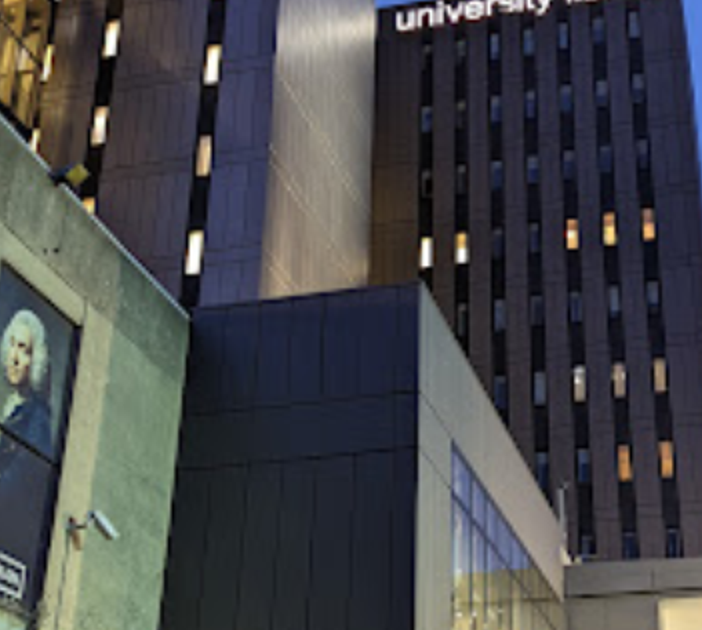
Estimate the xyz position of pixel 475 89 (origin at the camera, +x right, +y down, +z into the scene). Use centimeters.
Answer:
(724, -1319, 7462)

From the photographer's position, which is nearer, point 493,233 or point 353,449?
point 353,449

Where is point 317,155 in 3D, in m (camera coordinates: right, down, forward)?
(-0.97, -4.61, 37.16)

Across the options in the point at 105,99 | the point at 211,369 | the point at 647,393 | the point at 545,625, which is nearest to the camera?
the point at 211,369

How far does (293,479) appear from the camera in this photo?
2149 centimetres

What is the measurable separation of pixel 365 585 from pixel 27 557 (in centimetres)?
525

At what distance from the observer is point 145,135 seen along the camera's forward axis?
35123 millimetres

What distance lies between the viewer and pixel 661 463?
205 feet

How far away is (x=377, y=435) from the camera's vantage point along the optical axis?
21.4 metres

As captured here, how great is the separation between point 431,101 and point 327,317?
179 feet

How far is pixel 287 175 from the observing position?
114 feet

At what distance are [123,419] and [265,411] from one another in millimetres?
2652

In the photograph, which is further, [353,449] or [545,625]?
[545,625]

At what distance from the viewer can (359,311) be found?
886 inches

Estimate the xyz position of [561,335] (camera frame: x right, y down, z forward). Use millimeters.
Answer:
(11018, 1050, 67144)

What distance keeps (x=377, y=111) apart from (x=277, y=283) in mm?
44412

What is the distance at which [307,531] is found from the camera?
68.8 feet

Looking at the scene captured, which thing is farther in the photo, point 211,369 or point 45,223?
point 211,369

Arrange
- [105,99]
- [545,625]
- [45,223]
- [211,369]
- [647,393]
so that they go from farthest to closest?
[647,393]
[105,99]
[545,625]
[211,369]
[45,223]

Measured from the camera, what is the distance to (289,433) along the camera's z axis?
21.9 m

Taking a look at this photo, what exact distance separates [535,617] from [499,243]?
42287 mm

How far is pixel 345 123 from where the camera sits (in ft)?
134

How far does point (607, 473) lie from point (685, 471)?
12.5 feet
